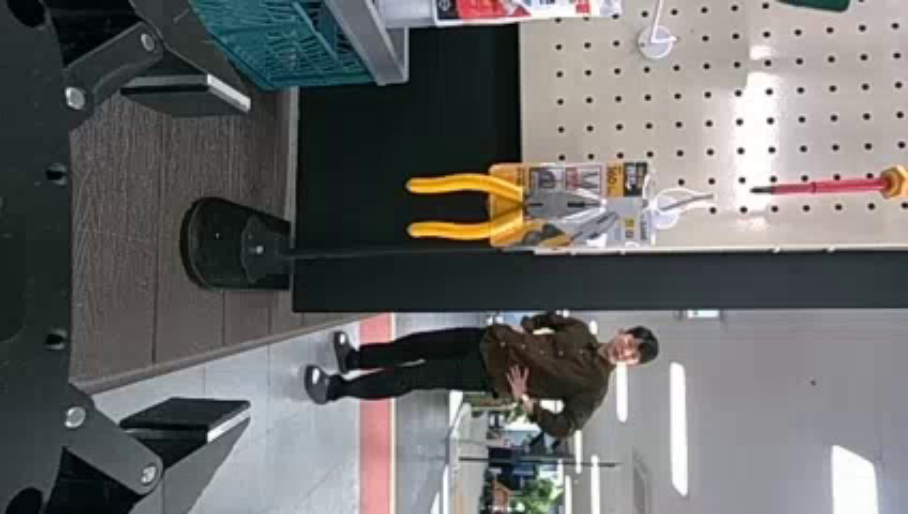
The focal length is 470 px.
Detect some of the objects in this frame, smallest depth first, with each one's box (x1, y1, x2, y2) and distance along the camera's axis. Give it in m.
yellow-handled pliers: [407, 173, 525, 240], 0.372 m
teal plastic basket: [193, 0, 373, 90], 0.415 m
white pegboard: [520, 0, 908, 251], 0.452 m
white pegboard hook: [638, 0, 677, 60], 0.460 m

